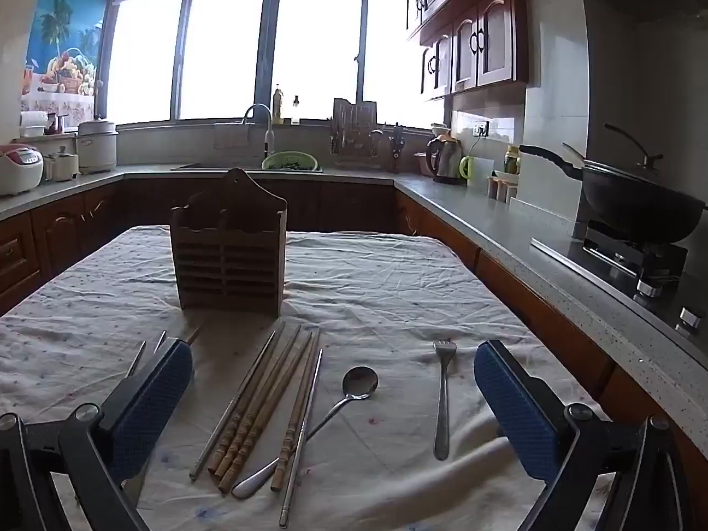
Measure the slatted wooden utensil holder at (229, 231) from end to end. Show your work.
Real span ≈ 18.7 cm
Opposite edges: (224, 308), (230, 170)
Span in pixels = √((230 − 224)² + (308 − 170)²) = 138 px
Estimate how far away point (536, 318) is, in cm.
47.0
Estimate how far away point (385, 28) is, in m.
2.022
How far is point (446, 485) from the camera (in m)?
0.191
